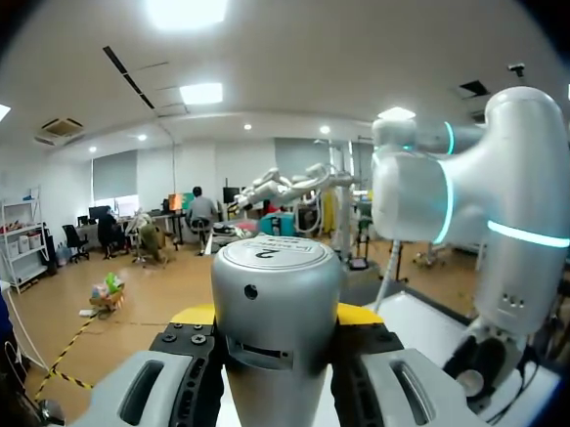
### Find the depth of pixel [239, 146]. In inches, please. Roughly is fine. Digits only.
184

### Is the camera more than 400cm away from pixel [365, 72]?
no

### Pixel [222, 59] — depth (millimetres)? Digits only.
1756

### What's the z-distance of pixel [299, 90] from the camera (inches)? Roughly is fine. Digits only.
110

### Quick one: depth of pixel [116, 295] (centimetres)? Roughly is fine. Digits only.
158

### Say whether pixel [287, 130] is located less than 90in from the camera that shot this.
no

